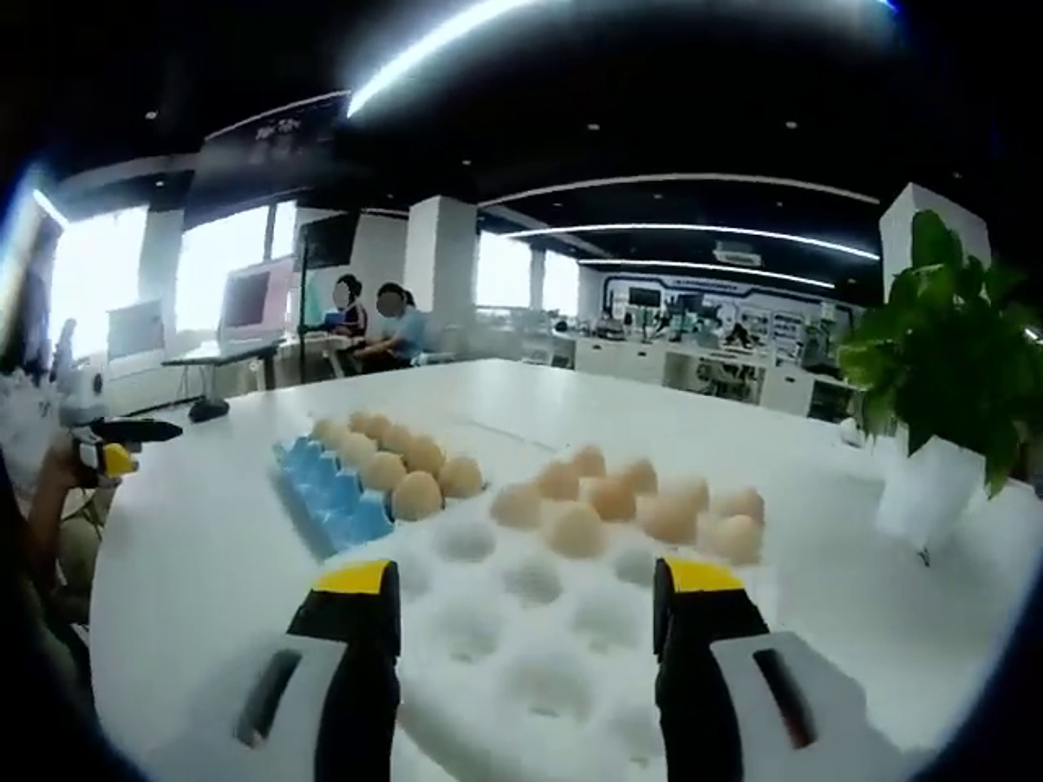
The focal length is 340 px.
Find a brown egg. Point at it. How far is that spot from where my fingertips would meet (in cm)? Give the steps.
Where the fingertips would meet: at (555, 542), depth ≈ 12.8 cm
Brown egg: at (556, 481), depth ≈ 27.5 cm
Ahead = object depth - fingertip depth = 27.5 - 12.8 = 14.7 cm
Right of the fingertips ≈ 1.3 cm
Down from the fingertips ≈ 0.9 cm
Straight-line distance = sqrt(ahead^2 + right^2 + down^2) = sqrt(14.7^2 + 1.3^2 + 0.9^2) = 14.8 cm
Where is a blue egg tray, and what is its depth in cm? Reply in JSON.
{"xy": [343, 514], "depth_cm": 22.5}
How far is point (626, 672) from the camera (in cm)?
11.4
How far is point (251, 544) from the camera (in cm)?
20.2
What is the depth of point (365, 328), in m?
2.523
